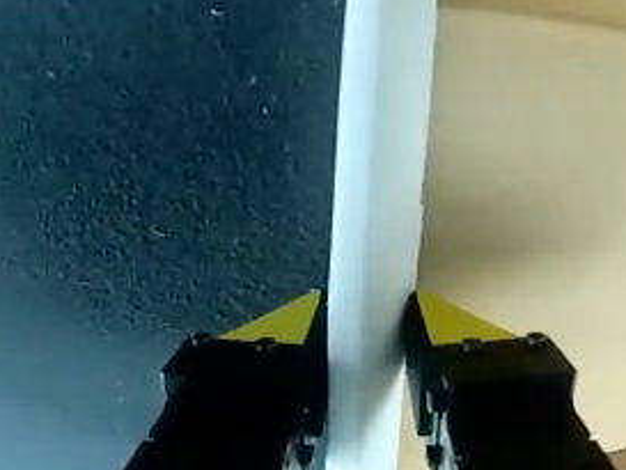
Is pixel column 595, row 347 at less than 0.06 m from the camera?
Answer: no
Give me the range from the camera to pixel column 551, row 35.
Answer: 9.3 cm
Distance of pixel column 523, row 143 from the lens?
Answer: 10.2 cm
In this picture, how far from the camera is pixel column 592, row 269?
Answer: 11.0 cm
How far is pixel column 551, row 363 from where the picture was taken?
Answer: 7.4 cm
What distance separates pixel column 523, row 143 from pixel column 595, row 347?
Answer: 6.4 cm
